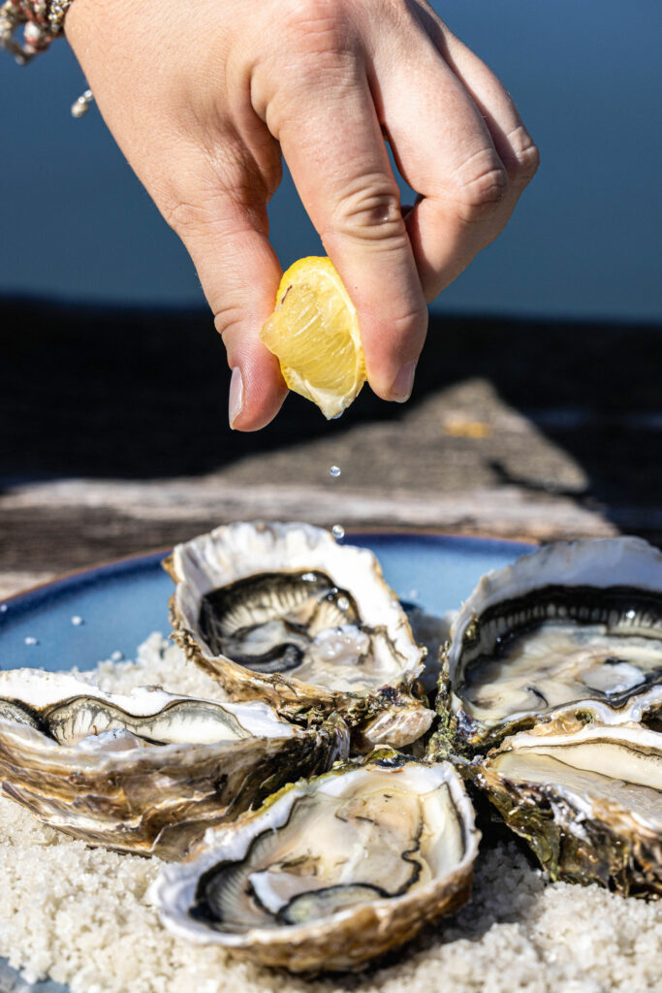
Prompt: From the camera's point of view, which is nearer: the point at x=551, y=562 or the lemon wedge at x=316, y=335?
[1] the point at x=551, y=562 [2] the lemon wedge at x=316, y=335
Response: 2

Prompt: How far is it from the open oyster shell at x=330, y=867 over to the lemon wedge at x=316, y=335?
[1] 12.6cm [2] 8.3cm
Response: 1

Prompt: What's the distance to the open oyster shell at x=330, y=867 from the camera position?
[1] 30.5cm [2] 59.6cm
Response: 1

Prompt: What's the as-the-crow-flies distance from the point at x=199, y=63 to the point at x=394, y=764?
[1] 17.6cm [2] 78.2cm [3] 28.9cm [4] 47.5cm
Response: 1

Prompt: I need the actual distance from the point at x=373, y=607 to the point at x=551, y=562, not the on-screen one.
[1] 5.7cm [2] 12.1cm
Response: 1

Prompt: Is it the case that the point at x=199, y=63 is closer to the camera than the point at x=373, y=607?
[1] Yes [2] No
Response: 1

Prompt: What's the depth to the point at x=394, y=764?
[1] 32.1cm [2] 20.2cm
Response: 1

